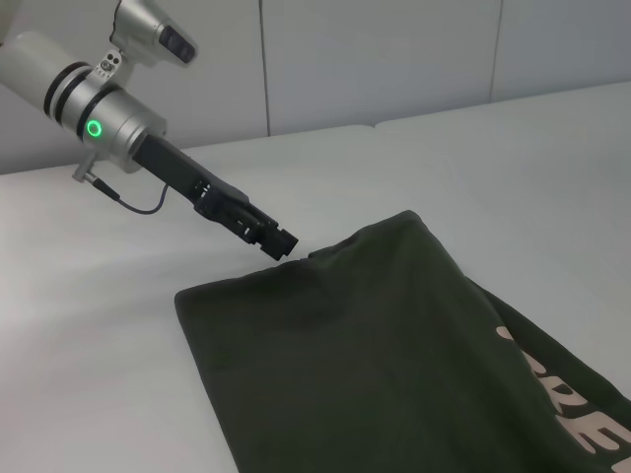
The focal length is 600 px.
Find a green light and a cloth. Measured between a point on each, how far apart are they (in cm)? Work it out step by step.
Green light: pixel (95, 130), depth ≈ 48.9 cm
Cloth: pixel (358, 357), depth ≈ 46.6 cm
Difference across the image ≈ 27.9 cm
Depth difference = 48.9 - 46.6 = 2.3 cm
Straight-line distance = √(difference across the image² + depth difference²) = √(27.9² + 2.3²) = 28.0 cm
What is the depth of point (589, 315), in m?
0.505
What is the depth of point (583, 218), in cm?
65.4
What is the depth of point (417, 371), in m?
0.452
